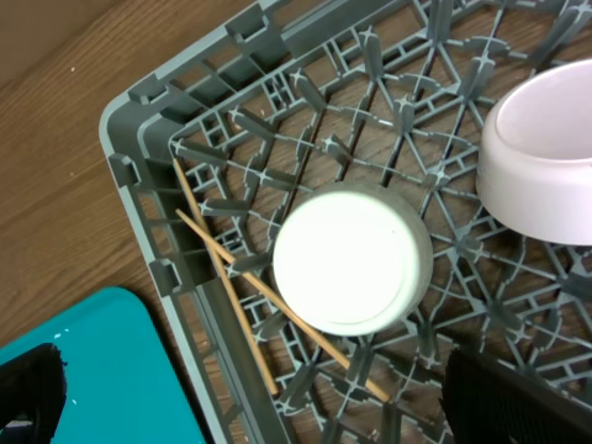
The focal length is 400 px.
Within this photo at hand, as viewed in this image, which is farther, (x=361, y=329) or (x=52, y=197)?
(x=52, y=197)

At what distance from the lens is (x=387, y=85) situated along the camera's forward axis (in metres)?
0.35

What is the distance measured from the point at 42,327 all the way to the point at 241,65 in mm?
382

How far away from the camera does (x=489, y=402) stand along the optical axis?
0.08 meters

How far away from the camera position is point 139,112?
0.33m

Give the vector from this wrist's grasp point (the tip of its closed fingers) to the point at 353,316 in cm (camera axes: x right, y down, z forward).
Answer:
(4.7, 2.7, 17.4)

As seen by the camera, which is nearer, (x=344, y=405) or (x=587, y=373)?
(x=587, y=373)

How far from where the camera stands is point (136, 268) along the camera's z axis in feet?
1.40

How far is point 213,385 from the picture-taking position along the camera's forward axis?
320mm

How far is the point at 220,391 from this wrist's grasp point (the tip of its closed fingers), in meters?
0.26

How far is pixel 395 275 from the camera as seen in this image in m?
0.26

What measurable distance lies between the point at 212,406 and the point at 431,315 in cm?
18.6

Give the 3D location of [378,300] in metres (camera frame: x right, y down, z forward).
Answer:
(0.052, 0.050, 0.264)

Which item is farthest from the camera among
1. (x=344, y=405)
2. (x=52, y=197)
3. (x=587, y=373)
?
(x=52, y=197)

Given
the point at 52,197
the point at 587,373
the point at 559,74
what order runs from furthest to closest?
the point at 52,197 > the point at 587,373 > the point at 559,74

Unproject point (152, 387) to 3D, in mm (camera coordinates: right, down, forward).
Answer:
(-156, 180, 419)

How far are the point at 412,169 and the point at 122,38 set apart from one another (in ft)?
1.14

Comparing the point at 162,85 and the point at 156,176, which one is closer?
the point at 162,85

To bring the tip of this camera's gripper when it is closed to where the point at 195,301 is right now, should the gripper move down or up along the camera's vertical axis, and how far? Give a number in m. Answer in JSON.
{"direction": "down", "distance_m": 0.033}

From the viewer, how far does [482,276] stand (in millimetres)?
330

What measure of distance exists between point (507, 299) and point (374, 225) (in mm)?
139

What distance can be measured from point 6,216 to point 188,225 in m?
0.29

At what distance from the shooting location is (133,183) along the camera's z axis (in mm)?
324

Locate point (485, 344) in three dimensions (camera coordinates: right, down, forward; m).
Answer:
(0.148, 0.097, 0.331)

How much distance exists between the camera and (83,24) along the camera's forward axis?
43.9cm

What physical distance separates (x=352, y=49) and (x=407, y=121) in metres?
0.08

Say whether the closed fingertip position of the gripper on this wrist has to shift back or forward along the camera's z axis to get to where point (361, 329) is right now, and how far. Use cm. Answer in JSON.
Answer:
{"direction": "forward", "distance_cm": 17.4}
